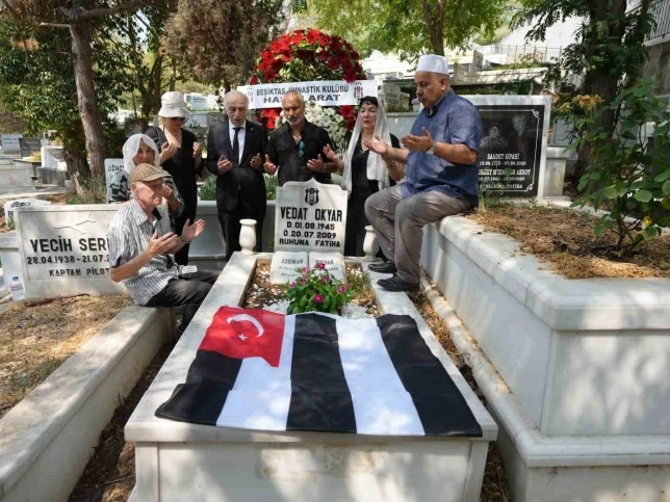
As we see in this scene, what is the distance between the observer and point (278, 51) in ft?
19.1

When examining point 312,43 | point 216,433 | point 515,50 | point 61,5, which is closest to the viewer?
point 216,433

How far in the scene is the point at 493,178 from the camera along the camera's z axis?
5.87m

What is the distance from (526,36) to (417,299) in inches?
324

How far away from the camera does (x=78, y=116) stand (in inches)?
471

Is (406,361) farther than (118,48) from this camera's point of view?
No

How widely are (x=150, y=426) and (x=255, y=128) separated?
3333 mm

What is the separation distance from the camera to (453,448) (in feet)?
7.05

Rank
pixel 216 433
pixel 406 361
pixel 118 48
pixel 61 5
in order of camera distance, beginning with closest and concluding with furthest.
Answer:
pixel 216 433 < pixel 406 361 < pixel 61 5 < pixel 118 48

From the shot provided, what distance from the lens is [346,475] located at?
7.13 feet

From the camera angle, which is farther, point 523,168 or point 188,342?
point 523,168

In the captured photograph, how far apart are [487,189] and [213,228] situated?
3.15 metres

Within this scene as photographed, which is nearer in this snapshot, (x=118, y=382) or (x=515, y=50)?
(x=118, y=382)

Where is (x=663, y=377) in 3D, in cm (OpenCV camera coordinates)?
(140, 54, 211)

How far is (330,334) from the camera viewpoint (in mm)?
3094

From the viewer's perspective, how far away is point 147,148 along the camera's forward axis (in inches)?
153

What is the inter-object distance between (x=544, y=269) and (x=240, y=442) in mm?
1647

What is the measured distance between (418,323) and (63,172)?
1566 centimetres

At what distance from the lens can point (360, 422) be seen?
2141 millimetres

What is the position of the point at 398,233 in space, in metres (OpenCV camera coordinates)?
(0.49, -0.13, 3.77)

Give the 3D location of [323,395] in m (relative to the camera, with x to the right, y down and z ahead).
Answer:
(-0.06, 0.68, 2.35)

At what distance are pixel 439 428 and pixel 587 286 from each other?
3.00 ft

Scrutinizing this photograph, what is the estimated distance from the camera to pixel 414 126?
3983mm
